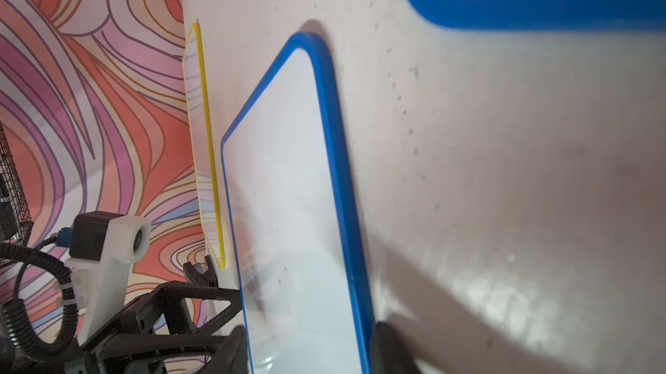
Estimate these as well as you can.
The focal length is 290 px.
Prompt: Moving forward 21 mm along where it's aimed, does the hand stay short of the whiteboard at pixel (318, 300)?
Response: yes

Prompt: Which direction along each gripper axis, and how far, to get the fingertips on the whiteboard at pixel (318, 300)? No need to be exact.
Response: 2 mm right; 29 mm down; 41 mm forward

